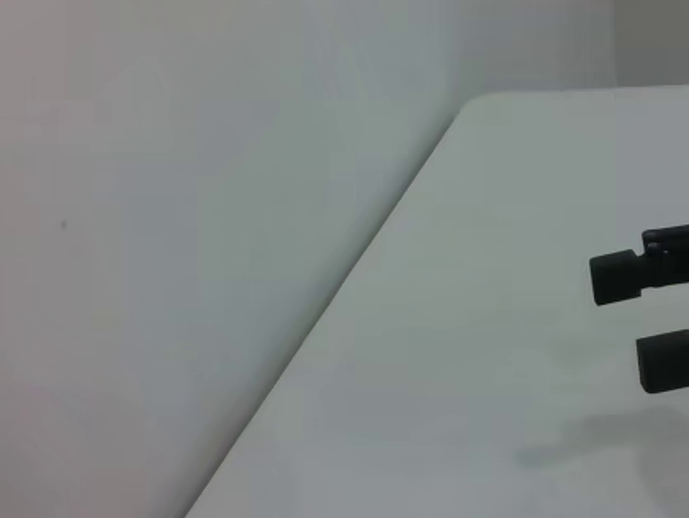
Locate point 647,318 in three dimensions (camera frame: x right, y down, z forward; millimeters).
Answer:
(164, 32, 535)

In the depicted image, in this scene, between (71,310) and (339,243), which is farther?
(339,243)

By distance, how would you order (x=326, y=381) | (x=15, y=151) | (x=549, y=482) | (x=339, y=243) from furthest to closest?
(x=339, y=243)
(x=326, y=381)
(x=549, y=482)
(x=15, y=151)

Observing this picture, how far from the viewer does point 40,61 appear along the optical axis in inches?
15.74

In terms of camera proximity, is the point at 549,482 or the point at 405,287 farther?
the point at 405,287

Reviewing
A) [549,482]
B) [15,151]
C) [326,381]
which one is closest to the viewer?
[15,151]

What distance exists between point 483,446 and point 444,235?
200 mm

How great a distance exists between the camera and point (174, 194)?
48.0cm

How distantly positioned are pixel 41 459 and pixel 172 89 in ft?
0.58

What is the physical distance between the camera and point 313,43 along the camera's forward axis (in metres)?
0.58

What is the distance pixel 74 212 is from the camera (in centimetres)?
42.2

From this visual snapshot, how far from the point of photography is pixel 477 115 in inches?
30.91

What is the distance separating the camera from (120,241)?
0.45 metres

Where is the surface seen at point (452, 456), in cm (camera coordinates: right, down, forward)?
(5.2, 9.6, 47.8)

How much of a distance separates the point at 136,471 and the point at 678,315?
0.29 m

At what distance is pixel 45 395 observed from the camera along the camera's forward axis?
0.41 m

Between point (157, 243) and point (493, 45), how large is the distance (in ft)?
1.54

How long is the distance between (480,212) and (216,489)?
271 millimetres

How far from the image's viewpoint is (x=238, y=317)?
533mm

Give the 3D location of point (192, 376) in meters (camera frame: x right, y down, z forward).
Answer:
(-0.075, 0.058, 0.499)

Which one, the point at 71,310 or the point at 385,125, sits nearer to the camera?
the point at 71,310

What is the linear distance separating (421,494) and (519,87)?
54.6cm

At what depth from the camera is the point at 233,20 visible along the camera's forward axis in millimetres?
513
